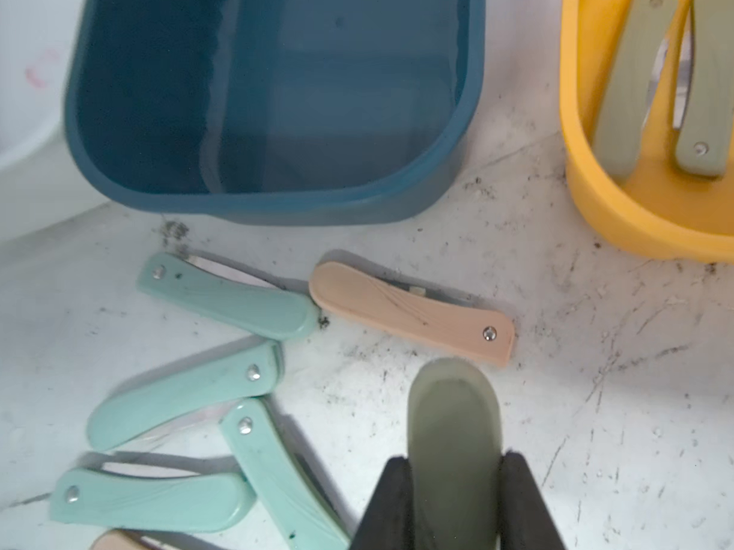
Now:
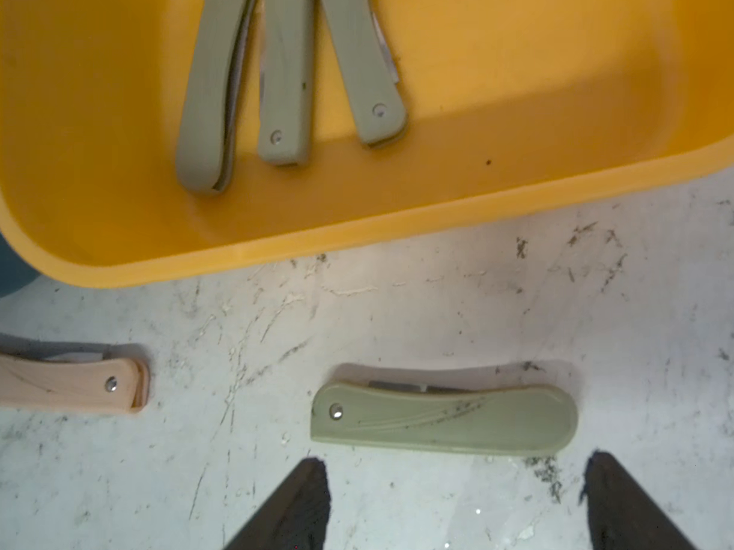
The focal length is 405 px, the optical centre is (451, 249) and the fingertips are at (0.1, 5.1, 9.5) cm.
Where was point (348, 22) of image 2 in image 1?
out of view
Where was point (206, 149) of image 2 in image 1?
[627, 139]
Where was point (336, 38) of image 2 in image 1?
out of view
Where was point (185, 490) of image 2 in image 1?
[540, 456]
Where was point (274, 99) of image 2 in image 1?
[701, 114]
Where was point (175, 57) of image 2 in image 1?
[588, 50]
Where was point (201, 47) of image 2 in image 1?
[628, 49]
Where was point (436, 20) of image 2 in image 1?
out of view
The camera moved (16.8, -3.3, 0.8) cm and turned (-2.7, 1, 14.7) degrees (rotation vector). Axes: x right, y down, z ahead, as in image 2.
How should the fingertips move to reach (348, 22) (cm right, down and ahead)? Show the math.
In image 1: out of view, so can't triangulate
Estimated depth ≈ 17.5 cm
Right of the camera ≈ -4.5 cm
Down from the camera ≈ -9.2 cm
From the fingertips = (right, down, depth) - fingertips = (-4.5, -9.2, 17.5) - (0.1, 5.1, 9.5) = (-4.6, -14.3, 8.0) cm
Between the fingers? no
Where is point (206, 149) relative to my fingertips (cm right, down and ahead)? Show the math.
In image 1: (627, 139)
Lens distortion: small
Without the rotation = (627, 139) rotated by (2.7, -1, -14.7) degrees = (585, 78)
Shift in x = 585 - 206 = 379 px
Pixels from centre = 585 - 451 = 134 px
Depth = (focal length × move right - pixels from centre × move ahead) / shift = (405 × 16.8 - 134 × 0.8) / 379 = (6804 - 107.2) / 379 = 6696.8 / 379 = 17.7 cm
Right of the camera ≈ -10.7 cm
Down from the camera ≈ -4.1 cm
From the fingertips = (right, down, depth) - fingertips = (-10.7, -4.1, 17.7) - (0.1, 5.1, 9.5) = (-10.8, -9.2, 8.2) cm
Between the fingers? no
